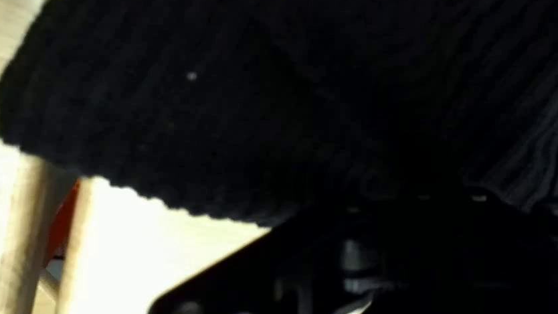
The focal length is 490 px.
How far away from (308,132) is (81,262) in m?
0.116

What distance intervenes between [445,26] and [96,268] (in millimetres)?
163

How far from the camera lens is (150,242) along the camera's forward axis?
20.6 cm

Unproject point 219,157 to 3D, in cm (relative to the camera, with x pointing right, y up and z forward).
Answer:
(-1.7, 0.0, 14.6)

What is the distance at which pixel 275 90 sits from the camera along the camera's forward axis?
14.1 cm

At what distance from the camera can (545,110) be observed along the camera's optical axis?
0.479 ft

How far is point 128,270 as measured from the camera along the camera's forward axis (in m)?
0.212

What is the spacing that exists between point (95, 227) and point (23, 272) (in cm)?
4.1

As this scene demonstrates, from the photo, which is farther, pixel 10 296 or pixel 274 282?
pixel 10 296

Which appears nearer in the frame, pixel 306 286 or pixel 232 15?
pixel 306 286

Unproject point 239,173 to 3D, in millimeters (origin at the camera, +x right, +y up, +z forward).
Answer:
(-11, -5, 148)

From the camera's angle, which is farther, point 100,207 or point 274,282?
point 100,207

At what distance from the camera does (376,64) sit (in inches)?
5.41

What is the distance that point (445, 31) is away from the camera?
137mm

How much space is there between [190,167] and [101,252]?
3.25 inches

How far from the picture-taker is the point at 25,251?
0.689ft

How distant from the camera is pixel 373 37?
13.3cm

